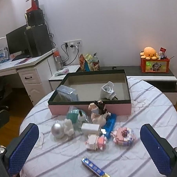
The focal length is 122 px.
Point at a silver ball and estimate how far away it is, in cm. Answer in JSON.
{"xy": [57, 130], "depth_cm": 32.8}
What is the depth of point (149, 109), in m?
0.374
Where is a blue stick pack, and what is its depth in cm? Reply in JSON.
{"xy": [95, 170], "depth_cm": 22.4}
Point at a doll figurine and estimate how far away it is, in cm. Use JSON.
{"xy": [99, 111], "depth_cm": 35.0}
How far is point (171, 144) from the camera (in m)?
0.243
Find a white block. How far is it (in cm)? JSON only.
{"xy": [89, 128], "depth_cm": 31.4}
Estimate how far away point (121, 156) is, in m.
0.258
